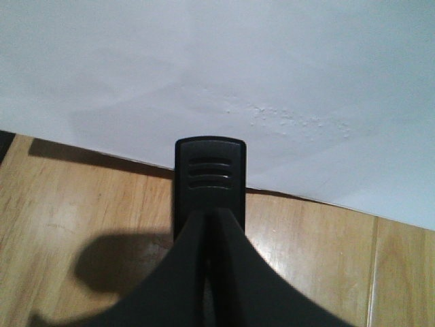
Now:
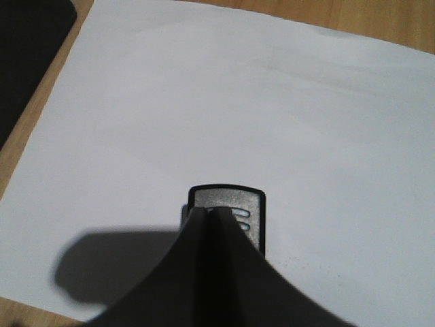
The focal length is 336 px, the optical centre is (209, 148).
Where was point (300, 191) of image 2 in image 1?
[277, 149]
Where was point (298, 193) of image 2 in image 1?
[276, 151]
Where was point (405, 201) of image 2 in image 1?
[367, 152]
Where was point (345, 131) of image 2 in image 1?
[315, 97]
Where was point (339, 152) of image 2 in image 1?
[310, 114]
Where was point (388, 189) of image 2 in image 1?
[353, 143]
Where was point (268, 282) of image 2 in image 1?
on the gripper
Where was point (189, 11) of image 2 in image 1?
out of view
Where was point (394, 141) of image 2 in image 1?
[358, 103]
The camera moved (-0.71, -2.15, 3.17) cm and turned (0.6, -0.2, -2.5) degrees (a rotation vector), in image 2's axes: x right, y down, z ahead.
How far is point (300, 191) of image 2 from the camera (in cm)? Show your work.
Match in image 1: (277, 149)
Lens distortion: small
Corrected for the turn = (277, 149) rotated by (-0.6, 0.2, 2.5) degrees = (278, 156)
Disparity in y = 156 - 191 = -35 px
Pixels from centre = 156 - 148 = 8 px
Depth = (focal length * move down - pixels from centre * move ahead) / disparity = (336 * (-2.15) - 8 * 3.17) / (-35) = (-722.4 - 25.36) / (-35) = -747.76 / (-35) = 21.4 cm
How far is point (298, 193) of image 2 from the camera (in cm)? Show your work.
Match in image 1: (276, 151)
Lens distortion: small
Corrected for the turn = (276, 151) rotated by (-0.6, 0.2, 2.5) degrees = (277, 157)
Disparity in y = 157 - 193 = -36 px
Pixels from centre = 157 - 148 = 9 px
Depth = (focal length * move down - pixels from centre * move ahead) / disparity = (336 * (-2.15) - 9 * 3.17) / (-36) = (-722.4 - 28.53) / (-36) = -750.93 / (-36) = 20.9 cm
